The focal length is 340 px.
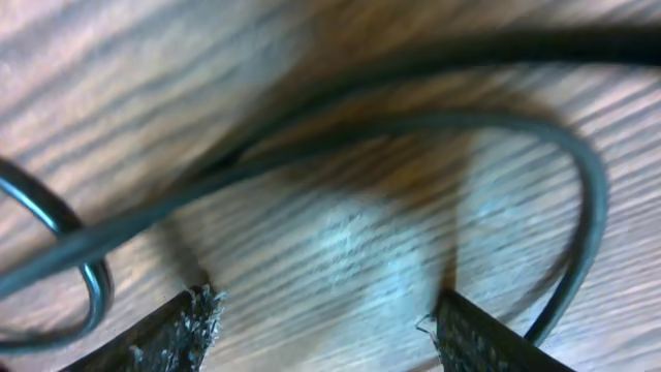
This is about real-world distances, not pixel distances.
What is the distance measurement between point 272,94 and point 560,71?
0.056 m

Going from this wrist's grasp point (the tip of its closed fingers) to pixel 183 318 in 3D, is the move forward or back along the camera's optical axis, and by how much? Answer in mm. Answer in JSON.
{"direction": "back", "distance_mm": 19}

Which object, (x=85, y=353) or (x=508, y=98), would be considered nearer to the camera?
(x=508, y=98)

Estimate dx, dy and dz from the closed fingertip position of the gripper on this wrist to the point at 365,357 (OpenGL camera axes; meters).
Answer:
(0.013, -0.022, -0.015)

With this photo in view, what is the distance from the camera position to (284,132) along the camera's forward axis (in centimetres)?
7.2

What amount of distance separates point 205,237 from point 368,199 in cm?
4.4

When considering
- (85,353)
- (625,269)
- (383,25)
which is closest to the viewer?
(383,25)

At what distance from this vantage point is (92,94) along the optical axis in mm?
71

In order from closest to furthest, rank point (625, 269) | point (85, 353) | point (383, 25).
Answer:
point (383, 25) < point (625, 269) < point (85, 353)

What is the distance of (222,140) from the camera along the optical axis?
0.243 feet

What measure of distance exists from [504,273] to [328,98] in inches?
2.56

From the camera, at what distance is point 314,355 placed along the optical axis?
4.37 inches

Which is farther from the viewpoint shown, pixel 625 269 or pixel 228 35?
pixel 625 269

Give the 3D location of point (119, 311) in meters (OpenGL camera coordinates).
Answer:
(-0.066, -0.041, -0.106)

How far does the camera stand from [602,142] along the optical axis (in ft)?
0.227

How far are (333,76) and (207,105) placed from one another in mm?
27

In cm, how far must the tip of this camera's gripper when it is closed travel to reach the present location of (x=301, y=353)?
2.8

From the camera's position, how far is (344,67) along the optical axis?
0.065 m

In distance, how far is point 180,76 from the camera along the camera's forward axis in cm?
6.8

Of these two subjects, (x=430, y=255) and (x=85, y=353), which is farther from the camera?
(x=85, y=353)

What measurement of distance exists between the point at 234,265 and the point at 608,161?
0.304 ft

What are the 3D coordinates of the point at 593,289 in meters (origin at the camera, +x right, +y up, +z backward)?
(0.071, -0.028, -0.089)

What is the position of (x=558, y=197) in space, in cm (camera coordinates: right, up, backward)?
(5.3, -0.3, -7.6)

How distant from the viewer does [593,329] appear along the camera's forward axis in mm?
96

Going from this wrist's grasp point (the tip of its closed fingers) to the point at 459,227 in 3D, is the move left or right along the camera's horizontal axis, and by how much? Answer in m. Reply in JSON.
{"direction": "right", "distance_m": 0.032}

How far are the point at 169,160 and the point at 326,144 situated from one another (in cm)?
3.7

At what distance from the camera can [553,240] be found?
8.2 centimetres
